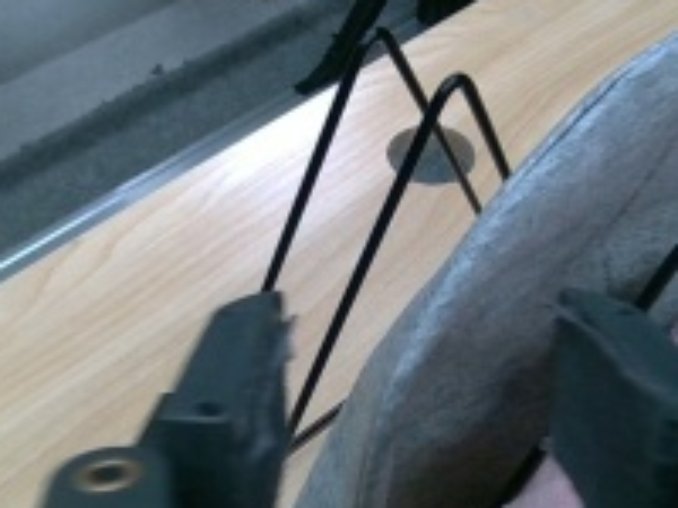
Quick one: depth of pixel (69, 150)?
A) 5.55 metres
B) 3.44 metres
C) 1.31 metres
D) 2.13 metres
C) 1.31 metres
So how far away from us is pixel (55, 69) in this picture?
A) 1.48 metres
B) 0.68 metres
A) 1.48 metres
Please report the distance between the lens and pixel (347, 42).
A) 0.68 metres
B) 1.40 metres
B) 1.40 metres
Which lies at the greater depth: pixel (72, 154) or pixel (303, 38)?
A) pixel (72, 154)
B) pixel (303, 38)
B) pixel (303, 38)
How far away does pixel (479, 59) sit from the point where this was shot?
A) 0.31 metres
B) 0.47 metres
C) 0.73 metres
D) 0.20 metres
B) 0.47 metres
